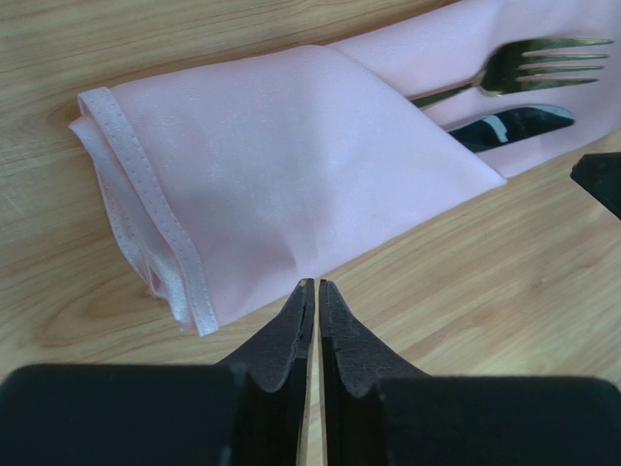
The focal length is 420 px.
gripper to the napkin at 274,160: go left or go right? left
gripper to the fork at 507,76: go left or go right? right
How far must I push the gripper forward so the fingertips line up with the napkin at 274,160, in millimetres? about 30mm
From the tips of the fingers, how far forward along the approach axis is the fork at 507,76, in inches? about 3.8in
